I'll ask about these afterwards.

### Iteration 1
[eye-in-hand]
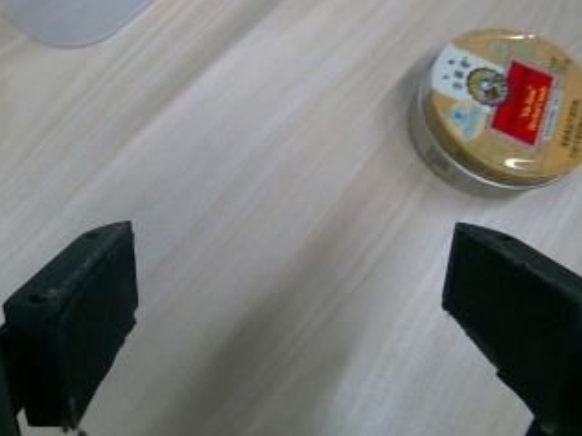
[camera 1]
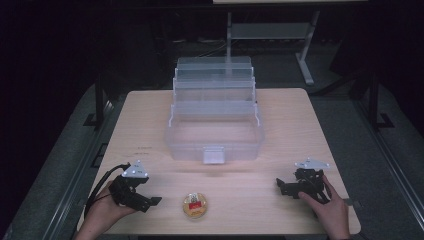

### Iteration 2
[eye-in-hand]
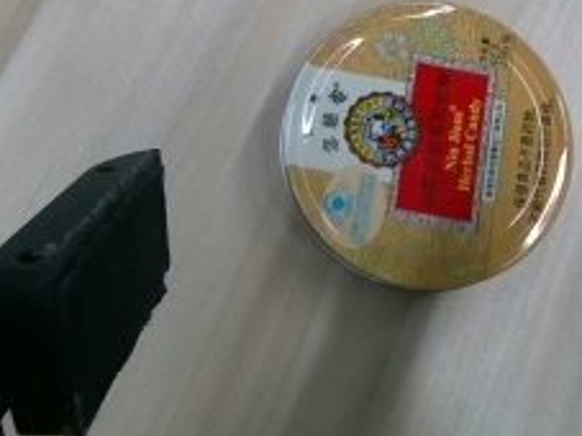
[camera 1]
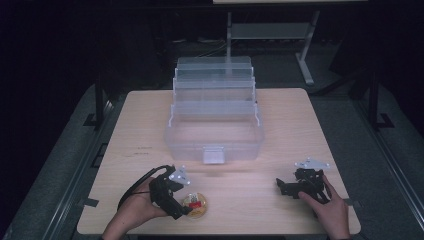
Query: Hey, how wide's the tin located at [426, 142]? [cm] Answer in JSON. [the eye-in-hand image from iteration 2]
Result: {"result_cm": 6.9}
